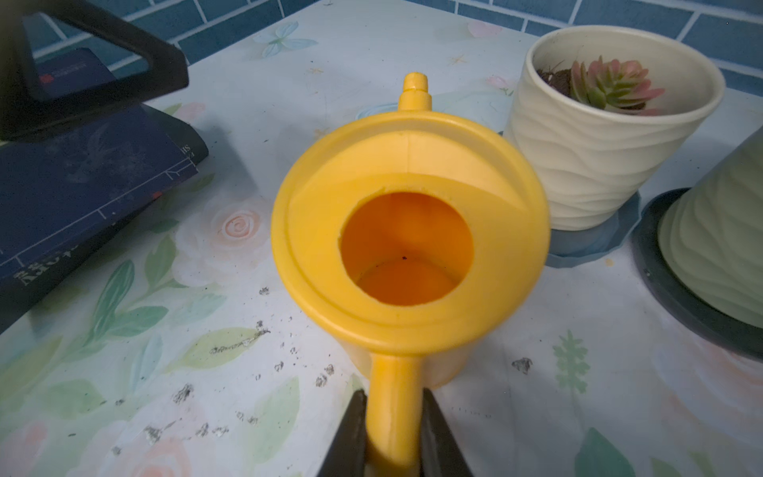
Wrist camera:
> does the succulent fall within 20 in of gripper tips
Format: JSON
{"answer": true}
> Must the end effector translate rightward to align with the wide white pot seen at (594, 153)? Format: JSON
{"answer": true}
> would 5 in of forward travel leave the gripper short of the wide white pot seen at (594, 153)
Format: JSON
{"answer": false}
